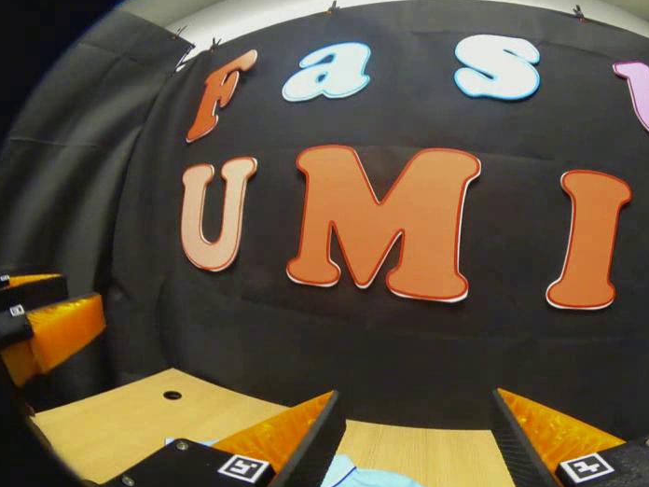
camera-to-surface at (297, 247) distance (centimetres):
60
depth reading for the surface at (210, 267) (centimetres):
69
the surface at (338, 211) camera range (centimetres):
56
